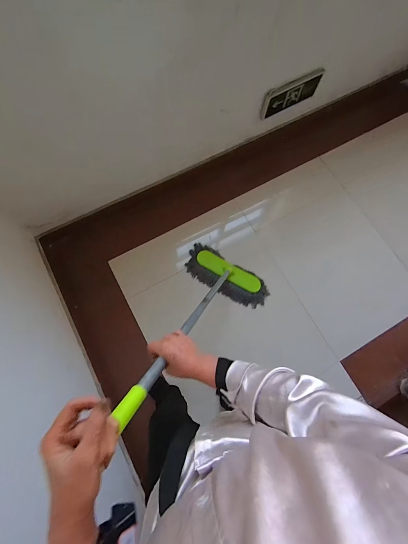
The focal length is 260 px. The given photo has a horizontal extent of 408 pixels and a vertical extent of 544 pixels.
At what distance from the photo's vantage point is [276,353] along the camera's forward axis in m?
1.29

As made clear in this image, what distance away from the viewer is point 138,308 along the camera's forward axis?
1335 mm

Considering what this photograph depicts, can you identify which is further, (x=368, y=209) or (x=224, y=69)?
(x=368, y=209)

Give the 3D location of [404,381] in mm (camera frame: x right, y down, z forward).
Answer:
(987, 536, 1252)

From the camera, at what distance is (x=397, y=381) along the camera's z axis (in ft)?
4.19

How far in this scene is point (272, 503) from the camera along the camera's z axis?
7.68 inches

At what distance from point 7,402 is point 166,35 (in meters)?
1.37

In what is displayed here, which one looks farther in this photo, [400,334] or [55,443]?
[400,334]

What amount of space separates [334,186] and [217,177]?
0.83 m

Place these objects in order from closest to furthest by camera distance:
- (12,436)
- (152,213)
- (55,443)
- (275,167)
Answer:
(55,443)
(12,436)
(152,213)
(275,167)

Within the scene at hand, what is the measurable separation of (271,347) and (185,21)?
4.841 ft

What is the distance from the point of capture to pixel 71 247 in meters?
1.31

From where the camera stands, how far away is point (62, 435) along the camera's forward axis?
292mm

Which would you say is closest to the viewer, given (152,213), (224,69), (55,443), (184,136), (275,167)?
(55,443)

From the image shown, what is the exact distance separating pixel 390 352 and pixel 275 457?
1418 millimetres

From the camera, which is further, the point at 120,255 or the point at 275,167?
the point at 275,167

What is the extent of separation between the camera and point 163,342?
0.52 m

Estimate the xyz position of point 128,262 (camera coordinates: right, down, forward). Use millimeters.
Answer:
(-413, -51, 1401)

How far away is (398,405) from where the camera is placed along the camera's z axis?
126.9 cm

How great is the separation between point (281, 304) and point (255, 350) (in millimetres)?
280

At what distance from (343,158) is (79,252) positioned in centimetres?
166.7

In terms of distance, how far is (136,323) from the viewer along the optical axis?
4.303ft

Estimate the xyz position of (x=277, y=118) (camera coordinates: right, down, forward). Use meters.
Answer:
(0.419, -0.877, 1.455)
